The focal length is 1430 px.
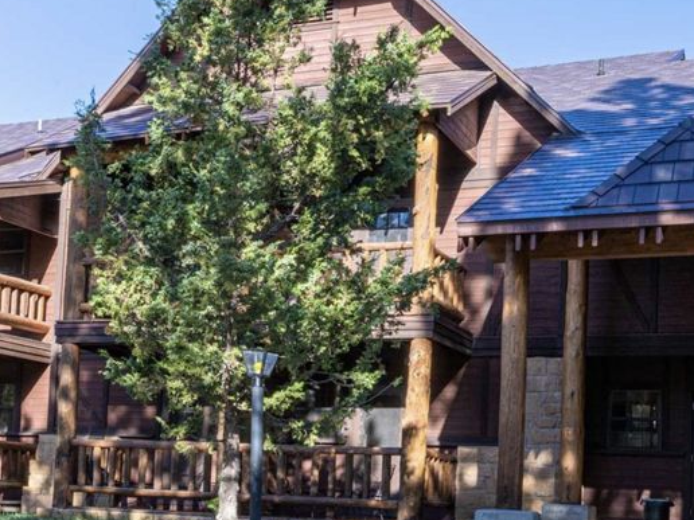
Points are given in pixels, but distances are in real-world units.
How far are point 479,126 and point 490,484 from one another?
18.7 feet

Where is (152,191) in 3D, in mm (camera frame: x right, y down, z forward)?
(-1736, -612, 12670)

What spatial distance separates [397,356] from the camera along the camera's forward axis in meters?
20.4

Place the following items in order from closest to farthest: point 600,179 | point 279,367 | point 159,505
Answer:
point 279,367 < point 600,179 < point 159,505

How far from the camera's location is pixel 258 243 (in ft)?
38.3

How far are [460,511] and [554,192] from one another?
383 centimetres

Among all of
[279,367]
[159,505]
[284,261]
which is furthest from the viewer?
[159,505]

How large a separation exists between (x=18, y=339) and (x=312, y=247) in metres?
10.6

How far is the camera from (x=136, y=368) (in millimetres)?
12891

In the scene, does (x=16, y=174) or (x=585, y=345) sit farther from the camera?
(x=16, y=174)

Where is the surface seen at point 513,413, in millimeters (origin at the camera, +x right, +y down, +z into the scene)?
(1764, 1633, 15465)

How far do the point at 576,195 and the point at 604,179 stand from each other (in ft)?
1.82

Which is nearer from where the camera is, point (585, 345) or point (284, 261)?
point (284, 261)

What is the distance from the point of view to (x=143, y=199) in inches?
489

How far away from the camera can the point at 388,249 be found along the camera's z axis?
1782 centimetres

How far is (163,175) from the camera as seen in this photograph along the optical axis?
13.0 m

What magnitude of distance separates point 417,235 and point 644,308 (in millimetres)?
3744

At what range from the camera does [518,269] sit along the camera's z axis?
16.1m

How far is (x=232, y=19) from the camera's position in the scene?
12.2 m

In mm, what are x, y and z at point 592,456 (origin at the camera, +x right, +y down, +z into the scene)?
(3311, 2656, 19725)

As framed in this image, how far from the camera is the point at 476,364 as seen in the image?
65.0ft

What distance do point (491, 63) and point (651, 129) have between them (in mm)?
2254

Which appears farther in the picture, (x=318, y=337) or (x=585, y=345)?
(x=585, y=345)
